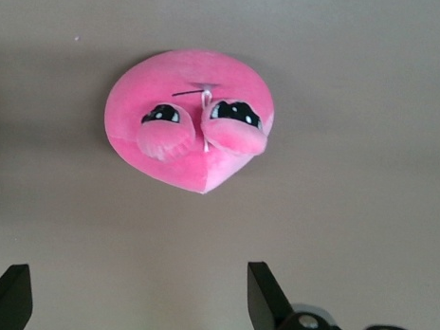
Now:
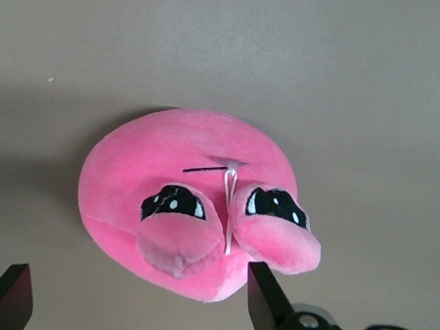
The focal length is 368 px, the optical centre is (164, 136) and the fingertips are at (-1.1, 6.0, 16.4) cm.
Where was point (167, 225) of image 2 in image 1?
[152, 128]
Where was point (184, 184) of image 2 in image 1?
[169, 103]
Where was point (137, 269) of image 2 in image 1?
[149, 170]
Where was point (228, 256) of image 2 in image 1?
[207, 152]
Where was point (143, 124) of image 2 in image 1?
[145, 65]
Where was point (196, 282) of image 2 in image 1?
[189, 174]
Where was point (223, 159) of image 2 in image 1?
[202, 84]
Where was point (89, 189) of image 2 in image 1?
[110, 116]
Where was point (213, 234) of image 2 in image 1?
[184, 131]
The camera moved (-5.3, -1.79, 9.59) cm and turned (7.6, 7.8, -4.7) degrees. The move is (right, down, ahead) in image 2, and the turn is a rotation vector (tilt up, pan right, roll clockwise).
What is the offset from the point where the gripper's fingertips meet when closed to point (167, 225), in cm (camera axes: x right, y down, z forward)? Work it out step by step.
Match in image 1: (152, 128)
Lens distortion: small
With the camera's turn undone = (152, 128) rotated by (-7.6, -7.8, 4.7) degrees = (100, 174)
Shift in x = 100 - 167 = -67 px
Pixels from centre = 100 - 164 = -64 px
Depth = (focal length * move right - pixels from centre * move ahead) / shift = (368 * (-5.3) - (-64) * 9.59) / (-67) = (-1950.4 - (-613.76)) / (-67) = -1336.64 / (-67) = 19.9 cm
Right of the camera = (x - centre x) * depth / focal length = (167 - 164) * 19.9 / 368 = 0.2 cm
Down from the camera = (y - centre y) * depth / focal length = (225 - 136) * 19.9 / 368 = 4.8 cm
Offset = (right, down, depth) - fingertips = (0.2, 4.8, 19.9) - (-1.1, 6.0, 16.4) = (1.3, -1.2, 3.5) cm
Between the fingers? no
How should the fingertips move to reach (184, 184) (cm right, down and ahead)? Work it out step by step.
Match in image 1: (169, 103)
Lens distortion: small
With the camera's turn undone = (169, 103) rotated by (-7.6, -7.8, 4.7) degrees = (119, 150)
Shift in x = 119 - 184 = -65 px
Pixels from centre = 119 - 164 = -45 px
Depth = (focal length * move right - pixels from centre * move ahead) / shift = (368 * (-5.3) - (-45) * 9.59) / (-65) = (-1950.4 - (-431.55)) / (-65) = -1518.85 / (-65) = 23.4 cm
Right of the camera = (x - centre x) * depth / focal length = (184 - 164) * 23.4 / 368 = 1.3 cm
Down from the camera = (y - centre y) * depth / focal length = (184 - 136) * 23.4 / 368 = 3.1 cm
Offset = (right, down, depth) - fingertips = (1.3, 3.1, 23.4) - (-1.1, 6.0, 16.4) = (2.4, -2.9, 7.0) cm
Between the fingers? no
